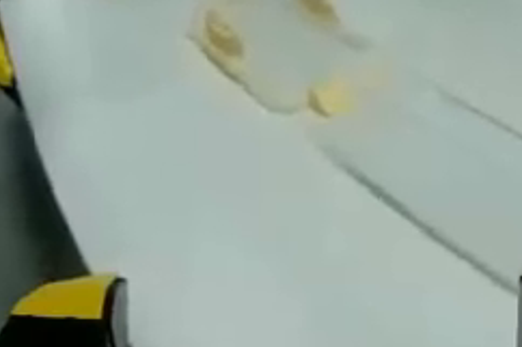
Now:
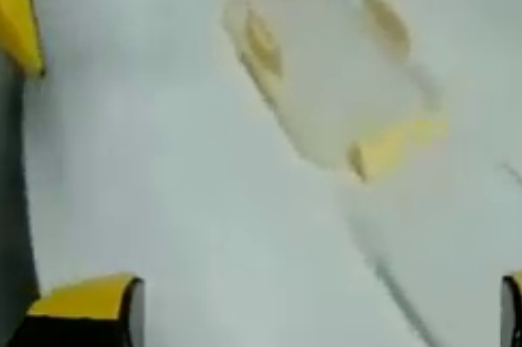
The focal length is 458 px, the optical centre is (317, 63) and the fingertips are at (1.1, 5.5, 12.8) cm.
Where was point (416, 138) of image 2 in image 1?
[364, 82]
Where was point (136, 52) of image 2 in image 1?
[110, 69]
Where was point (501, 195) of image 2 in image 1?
[446, 111]
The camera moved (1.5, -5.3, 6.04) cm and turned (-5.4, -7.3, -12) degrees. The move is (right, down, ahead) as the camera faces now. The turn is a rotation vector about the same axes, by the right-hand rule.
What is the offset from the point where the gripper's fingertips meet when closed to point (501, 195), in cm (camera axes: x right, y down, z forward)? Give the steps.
Match in image 1: (446, 111)
Lens distortion: too large to triangulate
Depth ≈ 24.7 cm
Right of the camera ≈ 10.9 cm
Down from the camera ≈ 7.8 cm
From the fingertips = (right, down, depth) - fingertips = (10.9, 7.8, 24.7) - (1.1, 5.5, 12.8) = (9.8, 2.3, 11.9) cm
Between the fingers? no
